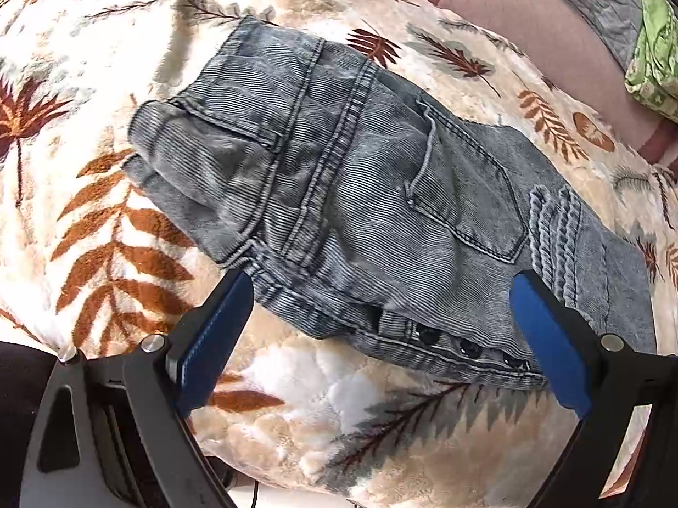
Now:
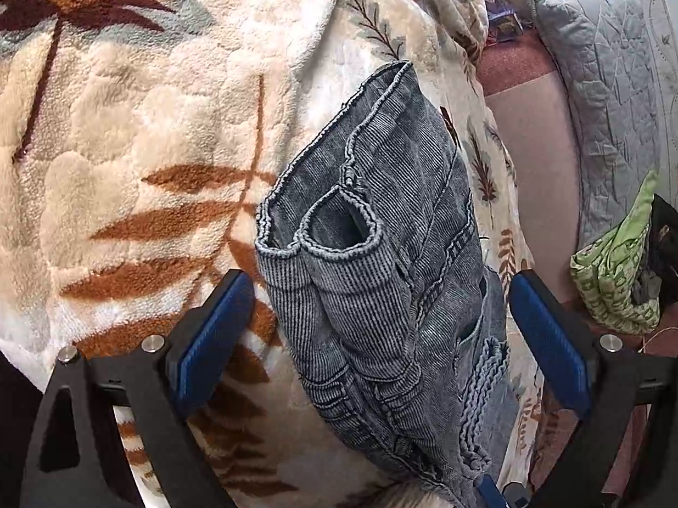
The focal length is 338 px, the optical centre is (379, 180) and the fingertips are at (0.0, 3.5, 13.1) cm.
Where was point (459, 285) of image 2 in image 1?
[375, 133]
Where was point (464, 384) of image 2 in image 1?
[510, 243]
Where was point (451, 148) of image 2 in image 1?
[311, 41]
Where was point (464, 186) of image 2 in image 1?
[354, 61]
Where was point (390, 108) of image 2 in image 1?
[227, 50]
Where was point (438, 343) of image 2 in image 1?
[366, 191]
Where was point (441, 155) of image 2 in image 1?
[296, 50]
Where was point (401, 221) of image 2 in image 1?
[247, 106]
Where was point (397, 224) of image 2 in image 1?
[242, 110]
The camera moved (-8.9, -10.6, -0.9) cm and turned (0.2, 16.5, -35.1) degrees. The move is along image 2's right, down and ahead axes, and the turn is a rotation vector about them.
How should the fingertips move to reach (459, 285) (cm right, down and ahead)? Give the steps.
Match in image 1: (375, 133)
Lens distortion: small
Without the rotation = (375, 133) rotated by (-0.2, -16.5, 35.1) degrees = (310, 109)
Shift in y = 109 - 285 = -176 px
Pixels from centre = 109 - 180 = -71 px
Depth = (focal length * move down - pixels from centre * move ahead) / shift = (338 * (-10.6) - (-71) * (-0.9)) / (-176) = (-3582.8 - 63.9) / (-176) = -3646.7 / (-176) = 20.7 cm
Right of the camera ≈ 5.1 cm
Down from the camera ≈ 6.8 cm
Offset = (right, down, depth) - fingertips = (5.1, 6.8, 20.7) - (0.0, 3.5, 13.1) = (5.1, 3.3, 7.6) cm
Between the fingers? no
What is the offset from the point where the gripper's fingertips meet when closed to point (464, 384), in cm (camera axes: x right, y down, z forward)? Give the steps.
Match in image 1: (510, 243)
Lens distortion: too large to triangulate
Estimated depth ≈ 24.9 cm
Right of the camera ≈ 7.4 cm
Down from the camera ≈ 17.8 cm
Offset = (right, down, depth) - fingertips = (7.4, 17.8, 24.9) - (0.0, 3.5, 13.1) = (7.4, 14.3, 11.8) cm
Between the fingers? no
